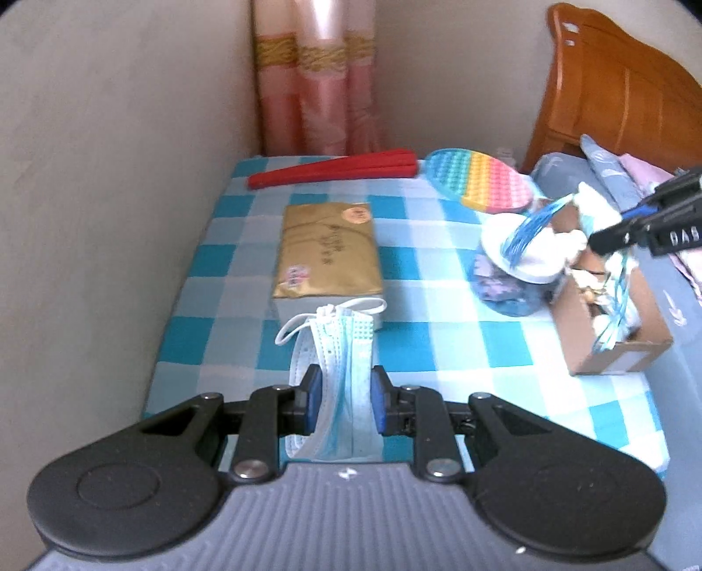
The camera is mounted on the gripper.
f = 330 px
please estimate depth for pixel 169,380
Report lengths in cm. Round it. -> 28
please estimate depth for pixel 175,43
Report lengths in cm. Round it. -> 24
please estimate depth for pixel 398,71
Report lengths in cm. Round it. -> 96
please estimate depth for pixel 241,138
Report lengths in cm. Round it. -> 53
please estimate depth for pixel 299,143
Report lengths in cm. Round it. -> 66
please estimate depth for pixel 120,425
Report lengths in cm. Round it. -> 22
